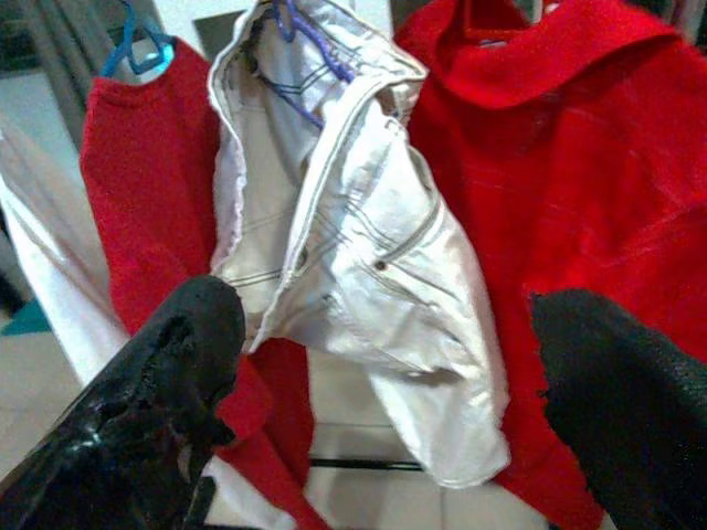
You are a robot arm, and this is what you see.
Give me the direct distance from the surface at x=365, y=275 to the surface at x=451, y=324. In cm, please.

~7.7 centimeters

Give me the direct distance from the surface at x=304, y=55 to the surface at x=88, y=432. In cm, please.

~33.3 centimeters

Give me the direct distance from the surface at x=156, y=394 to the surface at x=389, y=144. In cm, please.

~25.8 centimeters

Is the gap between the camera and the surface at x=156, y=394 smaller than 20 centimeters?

Yes

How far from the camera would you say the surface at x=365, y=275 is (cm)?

~34.4 centimeters

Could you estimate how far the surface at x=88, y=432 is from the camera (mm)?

~60 millimeters

